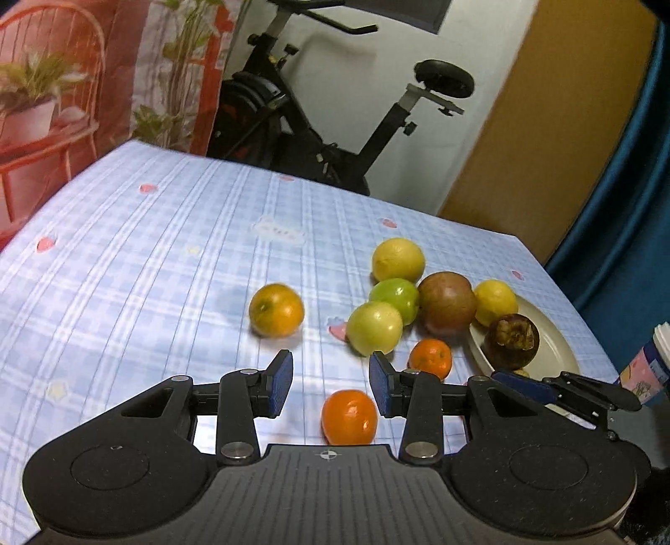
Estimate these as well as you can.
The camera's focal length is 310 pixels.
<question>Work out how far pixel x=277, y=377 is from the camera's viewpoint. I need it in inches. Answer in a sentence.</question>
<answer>It's 4.2 inches away.</answer>
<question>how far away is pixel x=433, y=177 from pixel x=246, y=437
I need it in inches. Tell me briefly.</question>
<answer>53.9 inches or so.</answer>
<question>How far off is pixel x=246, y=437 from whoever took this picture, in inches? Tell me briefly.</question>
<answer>About 2.6 inches from the camera.</answer>
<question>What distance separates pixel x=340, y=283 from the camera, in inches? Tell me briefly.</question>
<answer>Estimated at 12.8 inches.</answer>
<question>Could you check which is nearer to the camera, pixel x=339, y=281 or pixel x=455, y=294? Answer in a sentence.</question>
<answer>It looks like pixel x=455, y=294 is nearer.</answer>
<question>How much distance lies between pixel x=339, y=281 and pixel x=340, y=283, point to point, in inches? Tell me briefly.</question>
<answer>Approximately 0.1 inches.</answer>
